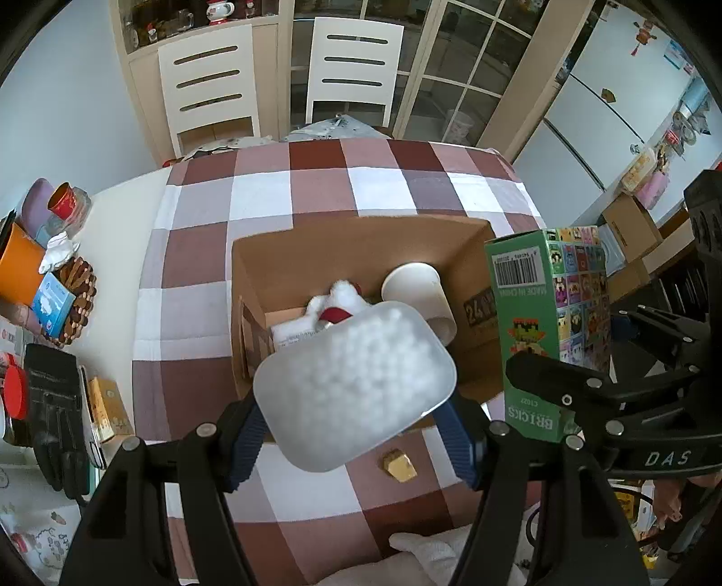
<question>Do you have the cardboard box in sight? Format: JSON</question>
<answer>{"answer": true}</answer>
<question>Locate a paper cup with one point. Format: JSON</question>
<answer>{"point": [417, 291]}</answer>
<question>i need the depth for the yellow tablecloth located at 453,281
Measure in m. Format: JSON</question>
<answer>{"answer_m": null}</answer>
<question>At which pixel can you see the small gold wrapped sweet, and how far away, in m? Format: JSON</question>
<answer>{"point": [398, 464], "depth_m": 0.283}</answer>
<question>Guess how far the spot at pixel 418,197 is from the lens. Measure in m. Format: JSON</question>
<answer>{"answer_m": 0.469}</answer>
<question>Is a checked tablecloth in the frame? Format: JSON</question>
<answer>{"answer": true}</answer>
